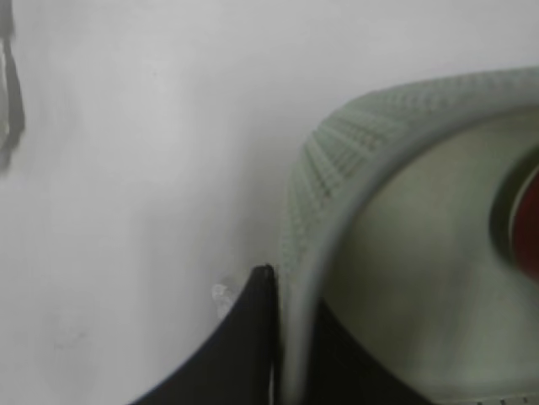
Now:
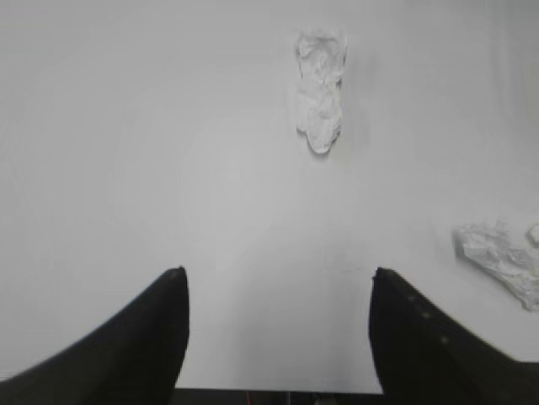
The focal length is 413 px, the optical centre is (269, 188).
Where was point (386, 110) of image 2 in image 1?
[101, 73]
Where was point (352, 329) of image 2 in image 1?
out of view
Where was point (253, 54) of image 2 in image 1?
out of view
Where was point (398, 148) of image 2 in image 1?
[129, 142]
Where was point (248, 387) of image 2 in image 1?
out of view
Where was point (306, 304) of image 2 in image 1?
[8, 384]
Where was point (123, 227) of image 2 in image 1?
out of view
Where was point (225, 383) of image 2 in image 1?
out of view
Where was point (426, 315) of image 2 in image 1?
on the gripper
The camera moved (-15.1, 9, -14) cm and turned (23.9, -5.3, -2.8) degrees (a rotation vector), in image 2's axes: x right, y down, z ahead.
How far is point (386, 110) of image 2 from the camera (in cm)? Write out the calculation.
Same point in image 1: (101, 73)
Lens distortion: small
Corrected for the turn = (101, 73) rotated by (-23.9, 5.3, 2.8) degrees = (150, 243)
Disparity in x = 150 - 386 = -236 px
Pixels from centre = 150 - 269 = -119 px
Depth = (focal length * move right - pixels from centre * move ahead) / disparity = (413 * (-15.1) - (-119) * (-14)) / (-236) = (-6236.3 - 1666) / (-236) = -7902.3 / (-236) = 33.5 cm
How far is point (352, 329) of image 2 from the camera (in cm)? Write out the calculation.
Same point in image 1: out of view, so can't triangulate
Estimated depth ~ 30.5 cm
